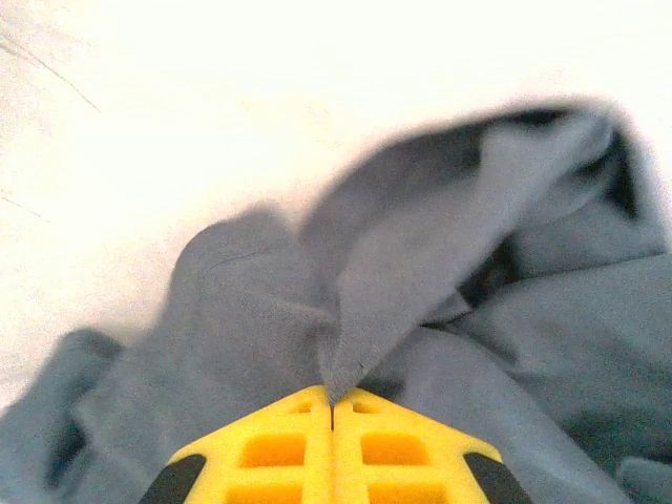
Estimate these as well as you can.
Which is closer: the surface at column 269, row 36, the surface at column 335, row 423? surface at column 335, row 423
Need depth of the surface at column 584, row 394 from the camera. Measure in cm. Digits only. 17.4
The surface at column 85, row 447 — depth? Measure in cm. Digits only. 15.9
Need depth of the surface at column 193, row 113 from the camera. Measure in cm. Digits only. 18.5
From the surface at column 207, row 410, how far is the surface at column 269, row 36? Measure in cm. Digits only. 16.2
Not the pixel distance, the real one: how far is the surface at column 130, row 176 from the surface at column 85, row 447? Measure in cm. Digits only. 11.3
